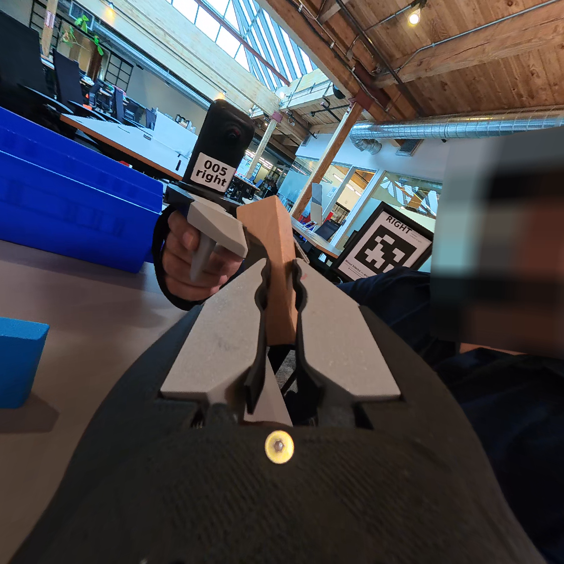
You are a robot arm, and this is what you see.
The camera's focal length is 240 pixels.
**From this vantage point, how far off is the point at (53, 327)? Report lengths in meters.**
0.216 meters.

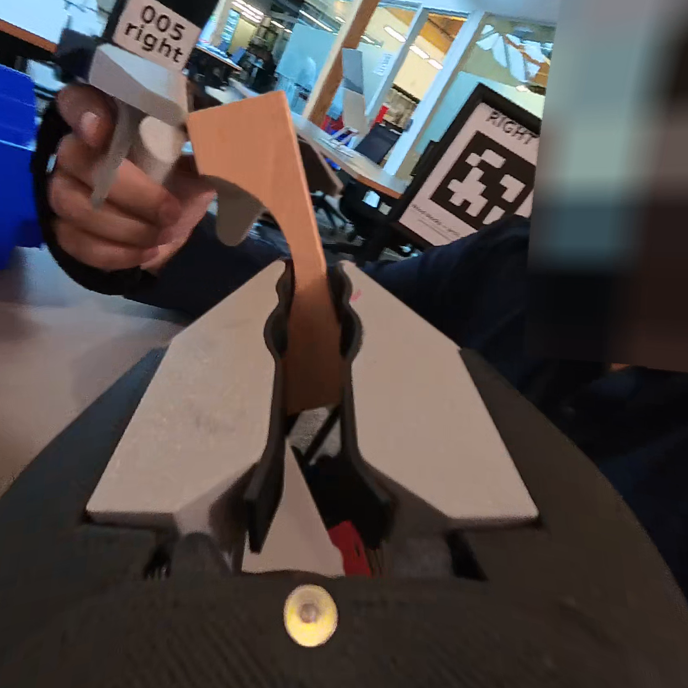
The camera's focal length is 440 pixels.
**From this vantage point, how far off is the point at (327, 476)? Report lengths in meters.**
0.452 meters.

